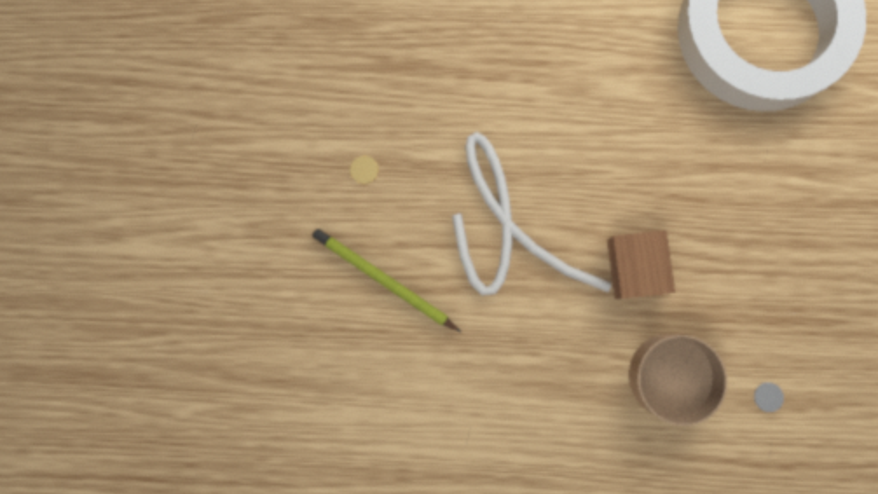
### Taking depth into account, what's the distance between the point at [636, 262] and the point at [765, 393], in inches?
5 in

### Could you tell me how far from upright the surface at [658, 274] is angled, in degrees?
90°

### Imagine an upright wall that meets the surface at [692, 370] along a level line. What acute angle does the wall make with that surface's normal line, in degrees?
0°

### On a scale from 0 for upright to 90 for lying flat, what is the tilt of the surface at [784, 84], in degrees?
90°

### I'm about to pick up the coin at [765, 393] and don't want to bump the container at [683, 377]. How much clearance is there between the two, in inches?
1 in

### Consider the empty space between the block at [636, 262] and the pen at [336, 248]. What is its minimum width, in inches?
4 in

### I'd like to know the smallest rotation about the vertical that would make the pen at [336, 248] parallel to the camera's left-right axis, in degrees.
34°

